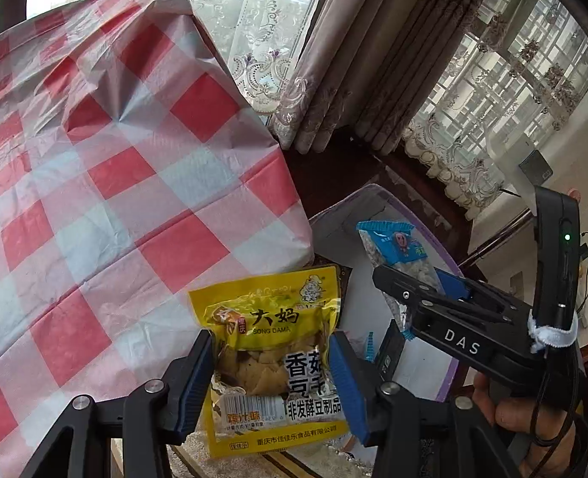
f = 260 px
(1) In the actual world, the red-checked cloth at pixel [84, 187] is how far from the yellow dried-tofu packet at pixel [271, 358] in centimeters? Leave out the unit.
Solution: 22.4
(2) Compute the depth of the yellow dried-tofu packet at pixel [271, 358] in camera coordinates. Use centimeters. Leave out the unit.
Solution: 10.5
(3) The blue nut packet at pixel [396, 252] or the spot at [448, 184]: which one is nearer the camera?
Solution: blue nut packet at pixel [396, 252]
